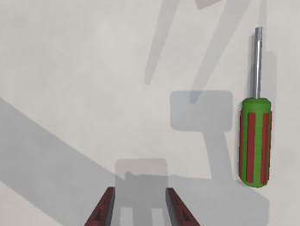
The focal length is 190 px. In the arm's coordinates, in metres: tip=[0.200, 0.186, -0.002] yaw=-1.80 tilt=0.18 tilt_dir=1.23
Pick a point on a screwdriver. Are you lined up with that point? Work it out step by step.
Screwdriver: at (255, 129)
Going straight down, the gripper lands at: (146, 169)
Offset right in the picture: about 0.083 m
Offset up in the picture: about 0.050 m
Picture right, in the arm's axes = (cos(yaw), sin(yaw)) = (cos(-1.80), sin(-1.80)) = (-0.227, -0.974)
Picture up, in the arm's axes = (-sin(yaw), cos(yaw)) = (0.974, -0.227)
Move = offset right * picture right + offset up * picture up = 0.083 * (-0.227, -0.974) + 0.050 * (0.974, -0.227) = (0.030, -0.092) m
Target = tip + move = (0.200, 0.186) + (0.030, -0.092) = (0.230, 0.094) m
Length of the move = sqrt(0.030^2 + (-0.092)^2) = 0.097 m
Lined up (within 0.02 m)? 0.097 >= 0.02, so no
